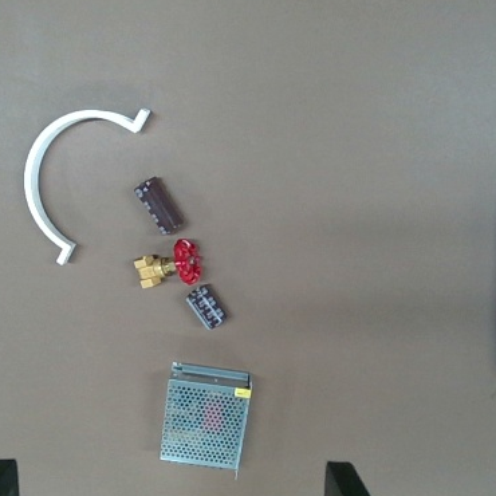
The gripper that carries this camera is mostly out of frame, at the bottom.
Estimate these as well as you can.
(1) How far across, left or right, is the capacitors from the jaws, in mm?
Solution: Left 42 mm.
(2) How far do you have to raise or lower the gripper, in its own frame, to point straight at the capacitors, in mm?
Solution: Up 122 mm.
(3) Is the capacitors still farther away than 800 mm along the line the tool tip is pointing?
Solution: No.
